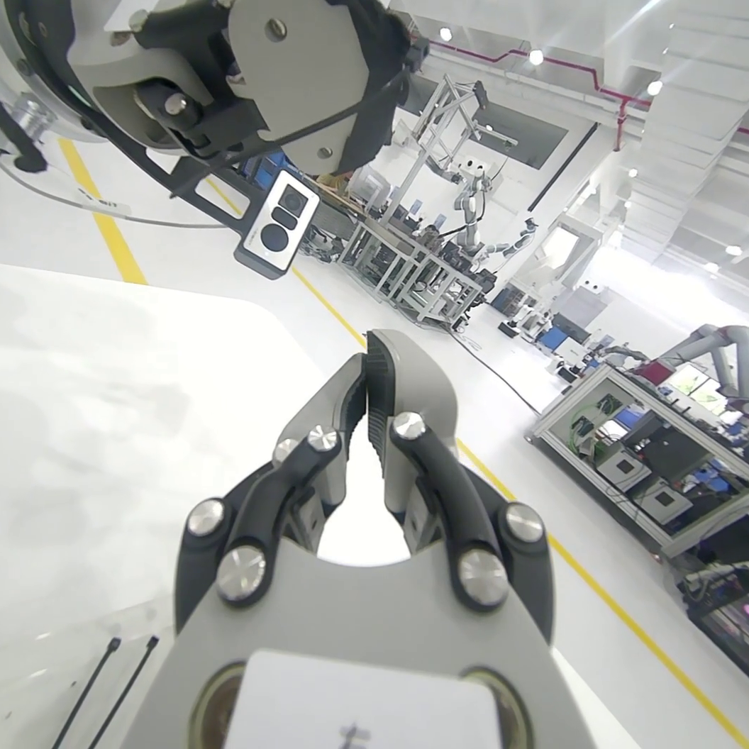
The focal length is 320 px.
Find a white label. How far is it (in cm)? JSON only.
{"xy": [295, 701], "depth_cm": 4.3}
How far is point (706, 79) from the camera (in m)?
3.437
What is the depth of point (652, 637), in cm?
159.0
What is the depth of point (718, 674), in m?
1.628
